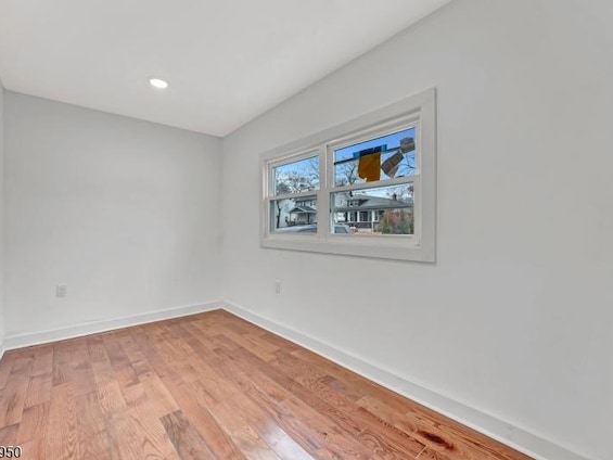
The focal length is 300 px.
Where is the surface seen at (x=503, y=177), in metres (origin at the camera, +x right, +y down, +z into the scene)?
(0.98, -0.26, 1.48)

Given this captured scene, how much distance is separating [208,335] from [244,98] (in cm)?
229

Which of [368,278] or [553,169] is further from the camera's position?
[368,278]

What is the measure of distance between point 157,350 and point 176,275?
46.4 inches

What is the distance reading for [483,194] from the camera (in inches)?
61.2

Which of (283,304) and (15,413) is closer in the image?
(15,413)

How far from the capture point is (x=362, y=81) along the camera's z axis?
2.15 meters

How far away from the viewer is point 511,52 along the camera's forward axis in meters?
1.45

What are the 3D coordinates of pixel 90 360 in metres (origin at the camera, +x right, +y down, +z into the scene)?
(-1.71, 1.04, 2.43)

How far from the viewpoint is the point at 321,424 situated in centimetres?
162

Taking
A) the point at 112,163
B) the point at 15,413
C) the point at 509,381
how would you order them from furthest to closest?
the point at 112,163 → the point at 15,413 → the point at 509,381

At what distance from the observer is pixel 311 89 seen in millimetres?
2592

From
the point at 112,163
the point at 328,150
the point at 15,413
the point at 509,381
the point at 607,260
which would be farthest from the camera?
the point at 112,163

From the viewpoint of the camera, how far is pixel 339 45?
203 centimetres

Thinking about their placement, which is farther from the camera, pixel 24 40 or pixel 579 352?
pixel 24 40

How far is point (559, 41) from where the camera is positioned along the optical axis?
1.31m

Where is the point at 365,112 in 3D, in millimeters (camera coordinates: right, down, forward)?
(419, -838, 2150)

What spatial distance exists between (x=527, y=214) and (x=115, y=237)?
3.56m

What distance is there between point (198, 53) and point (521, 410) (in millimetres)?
2828

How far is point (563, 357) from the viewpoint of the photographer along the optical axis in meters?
1.30

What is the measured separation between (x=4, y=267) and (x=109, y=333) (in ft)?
3.39

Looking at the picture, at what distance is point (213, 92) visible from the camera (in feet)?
8.91

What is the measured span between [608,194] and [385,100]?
4.23ft
